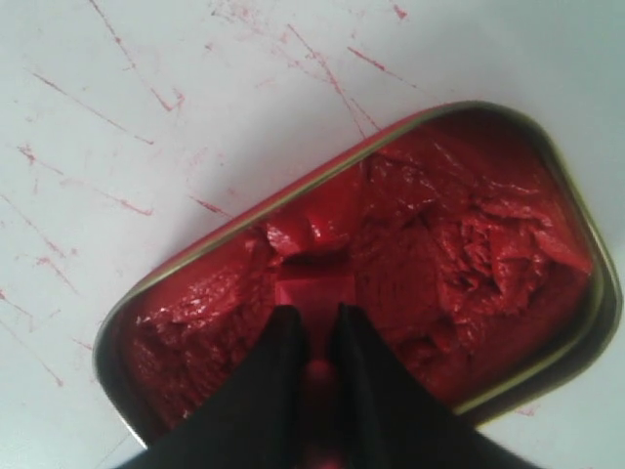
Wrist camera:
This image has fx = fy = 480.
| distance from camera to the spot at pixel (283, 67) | 13.6 centimetres. |
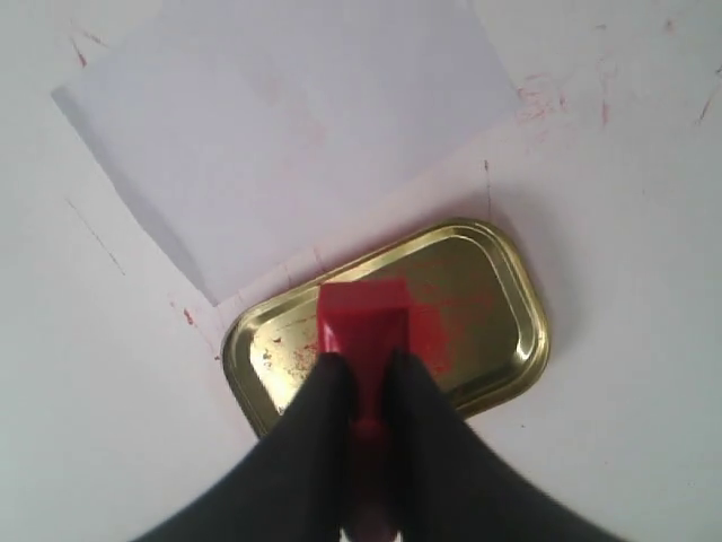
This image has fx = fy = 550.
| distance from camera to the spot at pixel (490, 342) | 24.0 centimetres. |
